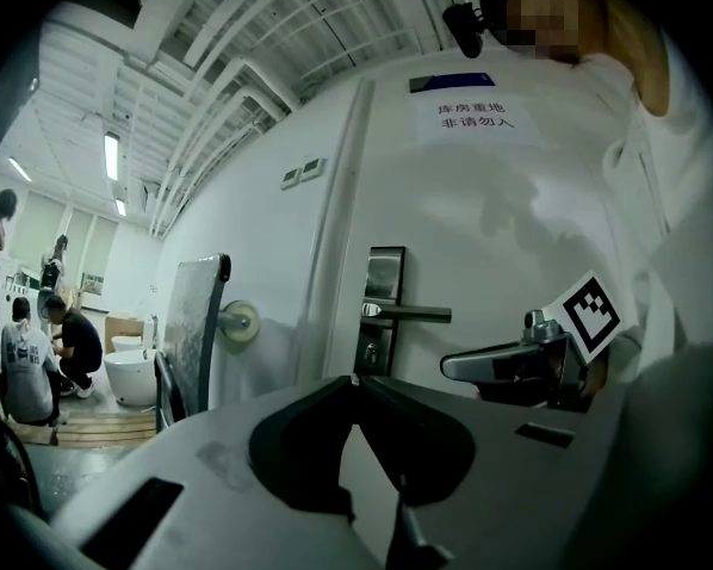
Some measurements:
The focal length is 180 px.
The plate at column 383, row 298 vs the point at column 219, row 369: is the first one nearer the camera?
Yes
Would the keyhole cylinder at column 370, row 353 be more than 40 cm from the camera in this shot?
No
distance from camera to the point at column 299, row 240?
Approximately 51.8 cm
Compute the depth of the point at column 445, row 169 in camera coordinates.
Approximately 32.8 cm
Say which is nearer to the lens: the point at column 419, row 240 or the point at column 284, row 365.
The point at column 419, row 240
